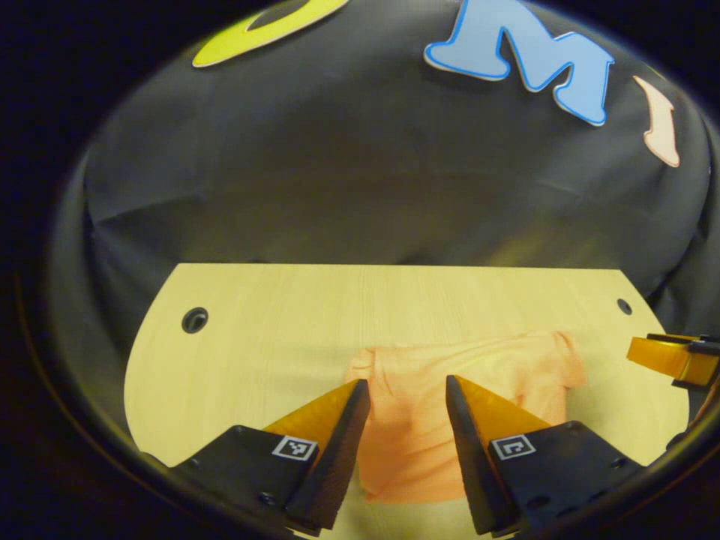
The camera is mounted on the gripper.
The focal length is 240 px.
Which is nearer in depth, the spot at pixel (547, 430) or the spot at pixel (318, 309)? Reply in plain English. Between the spot at pixel (547, 430) and the spot at pixel (318, 309), the one closer to the camera is the spot at pixel (547, 430).
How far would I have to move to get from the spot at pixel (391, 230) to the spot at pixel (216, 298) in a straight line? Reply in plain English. The 3D distance between the spot at pixel (391, 230) and the spot at pixel (216, 298) comes to 346 millimeters.
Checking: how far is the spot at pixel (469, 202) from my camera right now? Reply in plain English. From where the picture was taken, the spot at pixel (469, 202) is about 348 millimeters away.
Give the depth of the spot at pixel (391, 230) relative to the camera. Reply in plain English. The spot at pixel (391, 230) lies at roughly 394 millimeters from the camera.
